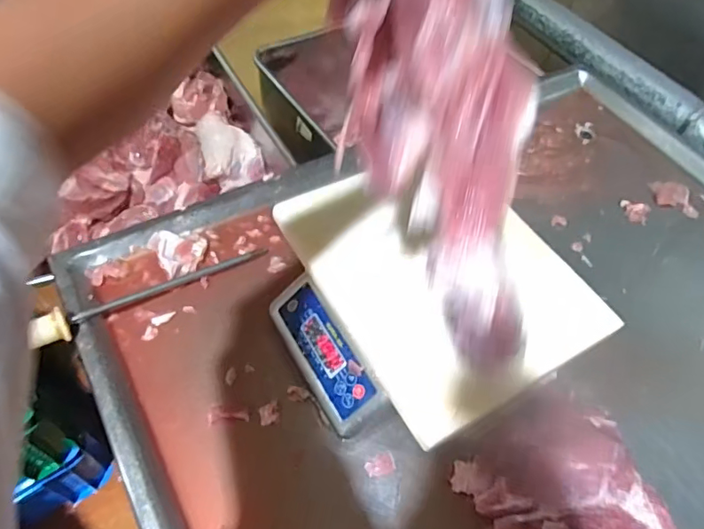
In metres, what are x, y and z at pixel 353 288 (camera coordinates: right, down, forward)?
(0.002, 0.029, 0.644)

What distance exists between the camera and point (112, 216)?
1.29 metres

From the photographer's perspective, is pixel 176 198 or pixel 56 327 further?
pixel 176 198

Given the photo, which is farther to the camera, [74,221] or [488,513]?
[74,221]

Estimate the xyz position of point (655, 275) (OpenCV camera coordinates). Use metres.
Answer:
(0.504, 0.018, 0.866)

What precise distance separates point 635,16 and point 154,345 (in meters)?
1.68

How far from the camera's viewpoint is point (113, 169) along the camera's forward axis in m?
1.33

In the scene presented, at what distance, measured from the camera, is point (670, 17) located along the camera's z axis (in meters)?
1.52

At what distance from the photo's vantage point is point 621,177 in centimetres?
99.5

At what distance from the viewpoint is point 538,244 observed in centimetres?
68.9

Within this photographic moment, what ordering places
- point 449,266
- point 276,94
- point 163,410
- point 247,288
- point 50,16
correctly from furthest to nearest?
1. point 276,94
2. point 247,288
3. point 163,410
4. point 449,266
5. point 50,16

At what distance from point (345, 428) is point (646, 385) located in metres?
0.43

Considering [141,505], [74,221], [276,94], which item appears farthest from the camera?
[276,94]

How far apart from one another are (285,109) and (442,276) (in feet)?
3.96

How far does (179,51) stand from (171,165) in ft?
3.67

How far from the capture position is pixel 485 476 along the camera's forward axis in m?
0.64

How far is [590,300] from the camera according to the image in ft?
2.16

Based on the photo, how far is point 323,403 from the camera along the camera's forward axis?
672mm

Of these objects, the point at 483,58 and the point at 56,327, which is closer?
the point at 483,58

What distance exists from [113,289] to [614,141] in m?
0.98

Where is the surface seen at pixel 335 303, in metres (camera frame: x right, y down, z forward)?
(-0.020, 0.048, 0.638)

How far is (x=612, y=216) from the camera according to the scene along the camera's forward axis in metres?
0.93

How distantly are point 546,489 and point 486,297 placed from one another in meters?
0.40
